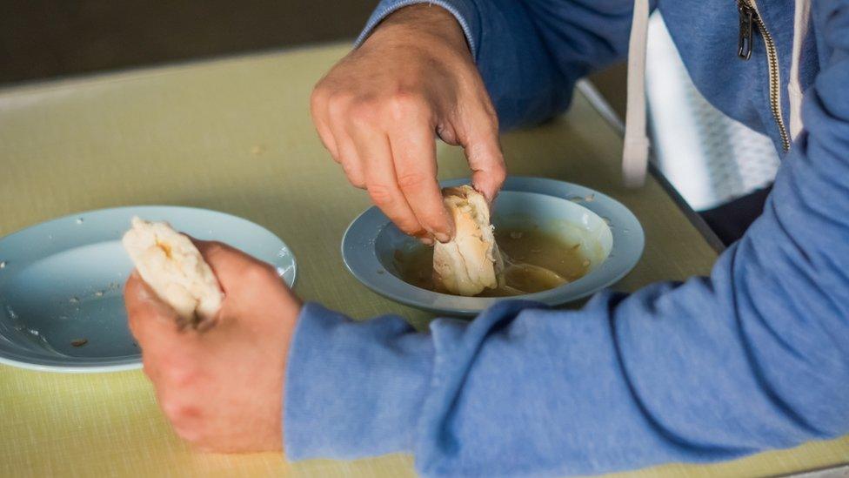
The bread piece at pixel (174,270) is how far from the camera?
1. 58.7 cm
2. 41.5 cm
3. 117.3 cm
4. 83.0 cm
4. 83.0 cm
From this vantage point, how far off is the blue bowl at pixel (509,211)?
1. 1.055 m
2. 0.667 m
1. 1.055 m
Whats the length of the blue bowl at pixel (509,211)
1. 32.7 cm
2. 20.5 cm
2. 20.5 cm
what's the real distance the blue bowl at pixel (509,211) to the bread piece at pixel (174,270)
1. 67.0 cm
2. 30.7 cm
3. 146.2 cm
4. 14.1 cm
2. 30.7 cm
